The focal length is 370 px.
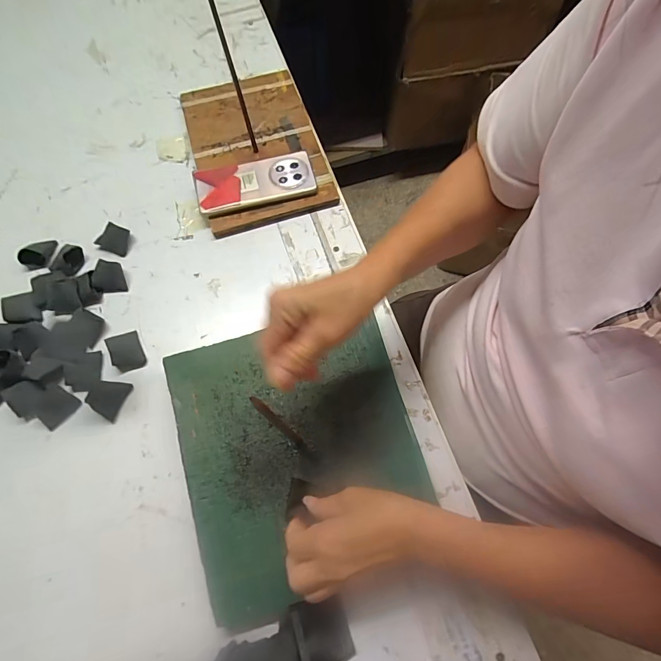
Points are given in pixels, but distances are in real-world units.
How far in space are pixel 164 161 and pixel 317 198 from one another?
0.243 meters

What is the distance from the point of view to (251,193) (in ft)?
1.646

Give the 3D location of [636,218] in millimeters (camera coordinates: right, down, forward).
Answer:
(167, -61, 204)

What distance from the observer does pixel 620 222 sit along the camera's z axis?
210 millimetres

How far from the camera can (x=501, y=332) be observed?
311 mm

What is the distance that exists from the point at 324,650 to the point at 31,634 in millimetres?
284

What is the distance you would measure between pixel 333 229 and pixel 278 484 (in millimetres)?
324

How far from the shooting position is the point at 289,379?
0.893 feet

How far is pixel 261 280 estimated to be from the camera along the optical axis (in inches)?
18.96

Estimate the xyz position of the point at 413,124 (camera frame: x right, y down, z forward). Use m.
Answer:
(0.265, -0.659, 1.190)

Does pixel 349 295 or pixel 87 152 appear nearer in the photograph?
pixel 349 295

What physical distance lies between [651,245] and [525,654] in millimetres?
368

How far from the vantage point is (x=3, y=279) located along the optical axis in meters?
0.496

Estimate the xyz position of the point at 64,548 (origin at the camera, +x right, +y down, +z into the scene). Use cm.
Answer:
(-27.2, 22.3, 38.1)

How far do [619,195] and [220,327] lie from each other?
0.396 m

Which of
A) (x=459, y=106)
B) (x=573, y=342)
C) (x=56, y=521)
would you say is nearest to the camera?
(x=573, y=342)

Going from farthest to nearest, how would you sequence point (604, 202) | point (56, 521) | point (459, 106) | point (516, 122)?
point (459, 106) > point (56, 521) > point (516, 122) > point (604, 202)

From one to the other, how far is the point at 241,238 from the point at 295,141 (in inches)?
6.79

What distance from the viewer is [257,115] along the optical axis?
57.1 cm

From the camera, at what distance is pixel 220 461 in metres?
0.378

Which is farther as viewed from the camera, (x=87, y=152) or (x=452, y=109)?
(x=452, y=109)

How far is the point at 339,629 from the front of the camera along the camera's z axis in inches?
13.55

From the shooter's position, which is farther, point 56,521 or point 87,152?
point 87,152
